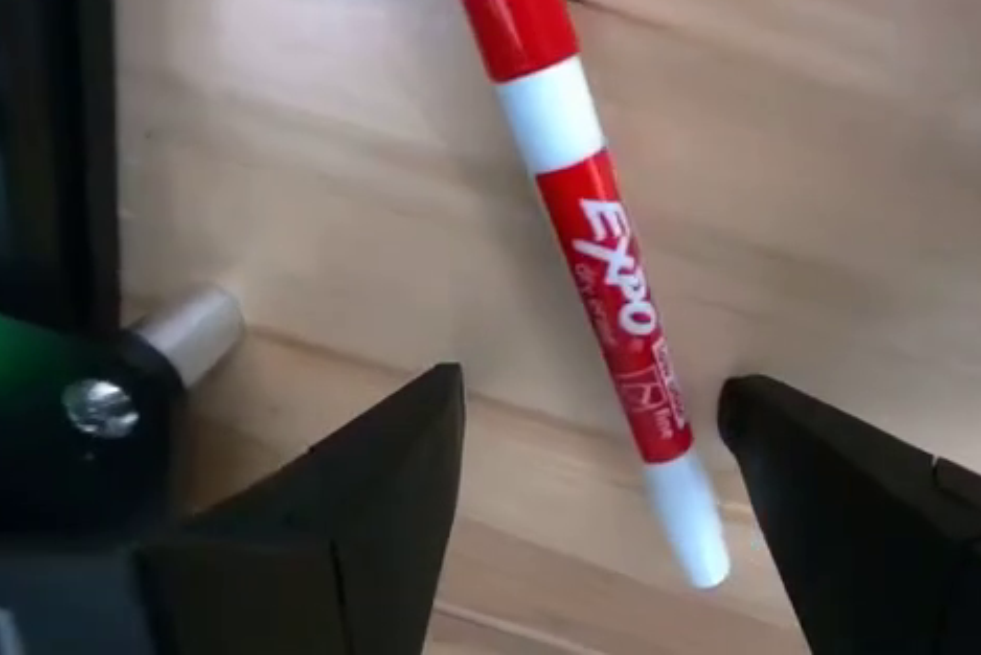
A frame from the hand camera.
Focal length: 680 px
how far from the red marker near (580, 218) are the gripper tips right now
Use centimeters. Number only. 3.9
